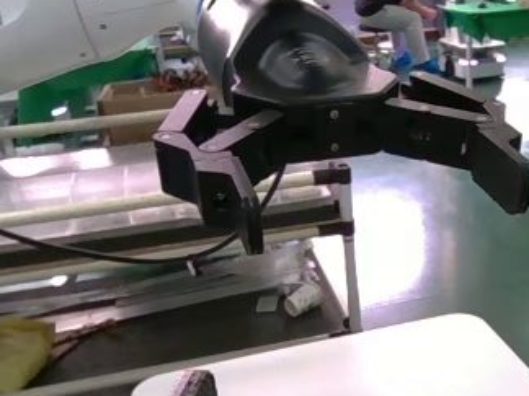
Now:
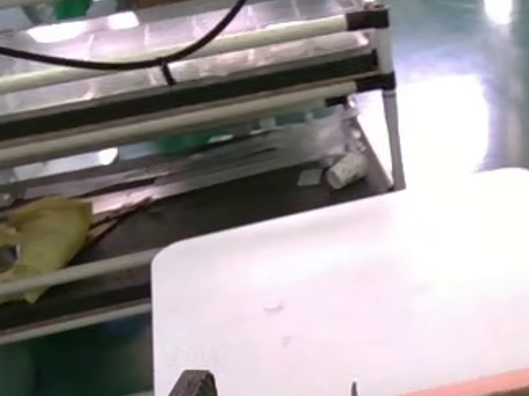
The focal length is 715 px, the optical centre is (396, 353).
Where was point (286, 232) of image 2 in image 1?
[258, 369]
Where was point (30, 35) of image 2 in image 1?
[2, 166]
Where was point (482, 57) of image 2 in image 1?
[421, 187]
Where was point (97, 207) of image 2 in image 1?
[58, 327]
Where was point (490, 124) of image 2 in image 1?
[428, 250]
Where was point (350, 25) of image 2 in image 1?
[316, 180]
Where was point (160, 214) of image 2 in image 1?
[120, 335]
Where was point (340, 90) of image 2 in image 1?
[304, 234]
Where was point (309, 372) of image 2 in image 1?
out of view
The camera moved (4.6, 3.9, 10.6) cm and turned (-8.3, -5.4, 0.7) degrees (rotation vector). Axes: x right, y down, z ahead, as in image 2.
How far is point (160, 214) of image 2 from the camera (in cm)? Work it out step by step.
In image 1: (120, 335)
Lens distortion: small
Corrected for the turn = (120, 335) rotated by (8.3, 5.4, -0.7) degrees = (191, 235)
Shift in x = 191 − 160 = 31 px
Pixels from centre = 191 − 396 = -205 px
Depth = (focal length × move right − pixels from centre × move ahead) / shift = (715 × 4.6 − (-205) × 10.6) / 31 = (3289 − (-2173)) / 31 = 5462 / 31 = 176.2 cm
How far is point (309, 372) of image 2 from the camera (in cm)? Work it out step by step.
In image 1: out of view, so can't triangulate
Depth by eye ≈ 79.5 cm
